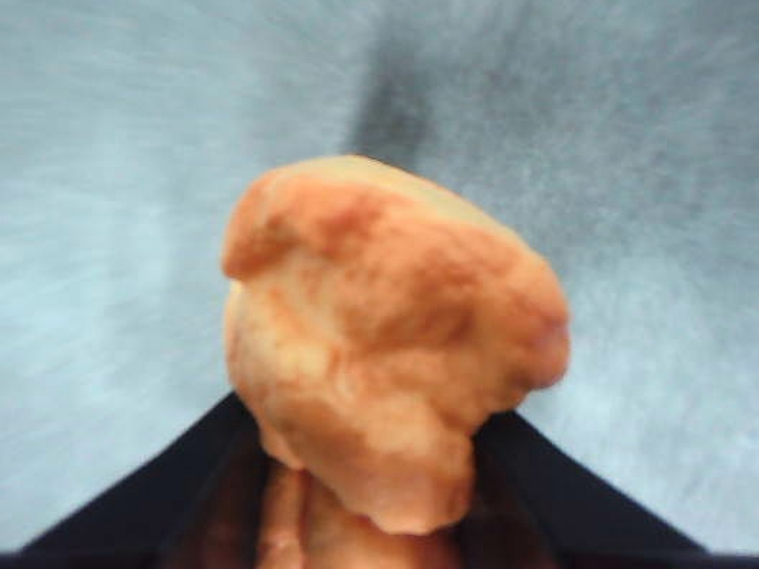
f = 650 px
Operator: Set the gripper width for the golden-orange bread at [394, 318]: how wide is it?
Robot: 4.3 centimeters.
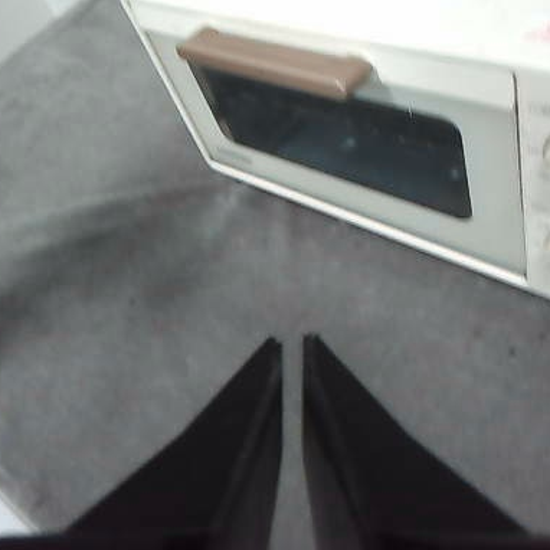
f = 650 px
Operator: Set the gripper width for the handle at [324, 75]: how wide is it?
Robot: 2.3 centimeters.
